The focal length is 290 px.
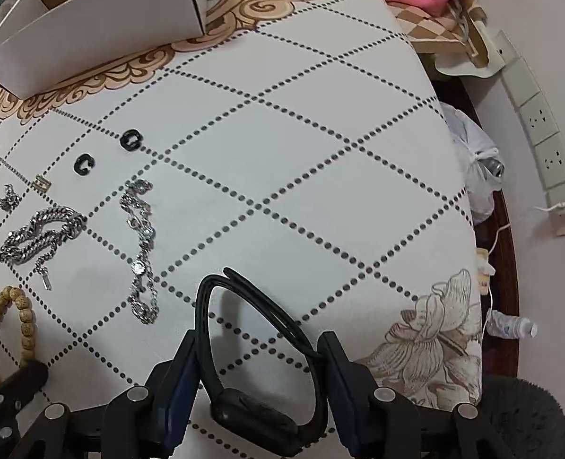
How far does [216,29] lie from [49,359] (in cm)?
25.1

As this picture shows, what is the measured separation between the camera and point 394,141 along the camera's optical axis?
15.4 centimetres

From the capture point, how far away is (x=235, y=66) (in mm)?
165

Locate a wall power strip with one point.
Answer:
(546,141)

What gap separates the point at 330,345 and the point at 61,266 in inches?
6.12

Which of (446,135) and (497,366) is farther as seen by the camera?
(497,366)

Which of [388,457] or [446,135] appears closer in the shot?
[388,457]

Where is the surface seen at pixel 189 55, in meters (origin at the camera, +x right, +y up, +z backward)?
(-0.060, 0.122, -0.168)

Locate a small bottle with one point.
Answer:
(513, 325)

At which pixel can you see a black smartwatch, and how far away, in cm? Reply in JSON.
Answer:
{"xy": [257, 368], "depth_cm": 12.8}

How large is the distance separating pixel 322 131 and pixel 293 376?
12.8 centimetres

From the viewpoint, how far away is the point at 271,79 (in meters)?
0.16

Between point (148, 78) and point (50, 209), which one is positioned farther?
point (148, 78)

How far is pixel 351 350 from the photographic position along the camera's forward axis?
13.0cm

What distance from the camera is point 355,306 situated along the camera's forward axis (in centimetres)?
13.5

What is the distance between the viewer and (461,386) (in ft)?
0.41

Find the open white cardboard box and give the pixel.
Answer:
(97,22)

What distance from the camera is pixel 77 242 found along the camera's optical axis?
13.9 centimetres

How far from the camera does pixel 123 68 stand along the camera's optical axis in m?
0.17

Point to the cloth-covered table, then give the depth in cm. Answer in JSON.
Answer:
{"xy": [309, 178], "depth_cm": 14.8}

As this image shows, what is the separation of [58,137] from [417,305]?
0.825ft

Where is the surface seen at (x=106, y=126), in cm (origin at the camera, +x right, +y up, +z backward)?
(-11.1, 7.0, -15.6)
